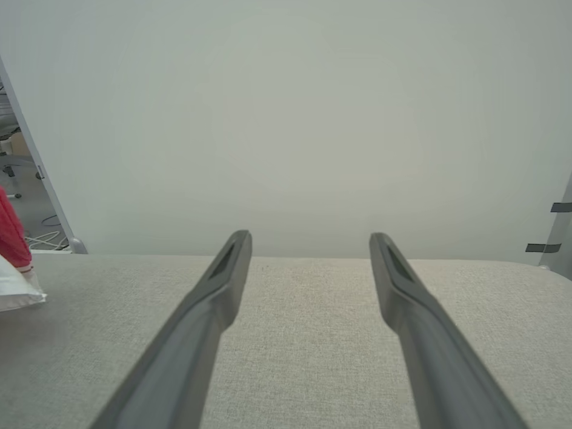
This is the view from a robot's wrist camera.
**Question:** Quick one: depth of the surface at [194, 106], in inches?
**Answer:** 23.8 in.

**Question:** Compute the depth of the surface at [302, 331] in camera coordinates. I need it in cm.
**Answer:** 32.6 cm.

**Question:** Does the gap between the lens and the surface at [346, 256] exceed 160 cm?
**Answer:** Nope.

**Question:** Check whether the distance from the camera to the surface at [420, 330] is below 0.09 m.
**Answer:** Yep.

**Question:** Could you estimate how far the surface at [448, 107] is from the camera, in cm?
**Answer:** 50.4 cm.

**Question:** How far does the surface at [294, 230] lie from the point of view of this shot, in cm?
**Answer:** 68.7 cm.

